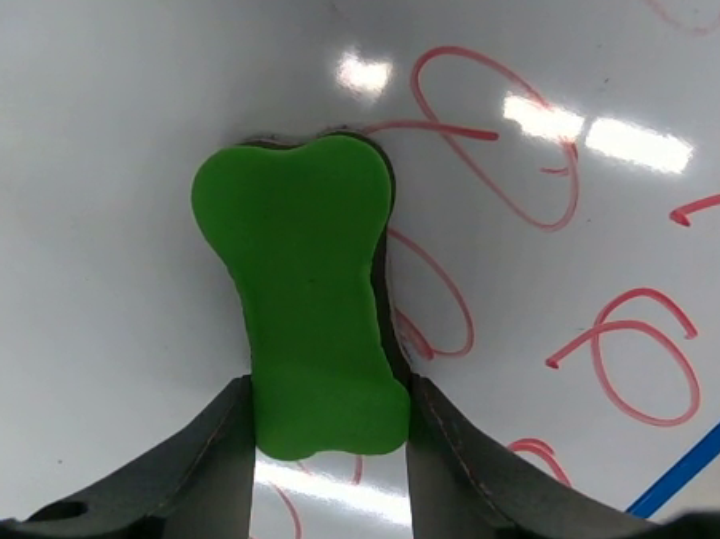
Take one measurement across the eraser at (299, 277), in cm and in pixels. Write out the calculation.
True span ≈ 7.7 cm
Opposite edges: (289, 144), (313, 454)
Apparent span = √((313 - 289)² + (454 - 144)²) = 311 px
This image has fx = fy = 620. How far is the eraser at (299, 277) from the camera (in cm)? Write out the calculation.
Distance from the camera = focal length × true span / apparent span = 620 × 7.7 / 311 = 15.4 cm
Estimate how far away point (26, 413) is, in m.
0.186
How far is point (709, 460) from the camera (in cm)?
16.1
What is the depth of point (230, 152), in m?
0.137
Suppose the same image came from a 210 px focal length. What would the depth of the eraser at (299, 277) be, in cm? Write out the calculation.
Distance from the camera = focal length × true span / apparent span = 210 × 7.7 / 311 = 5.2 cm
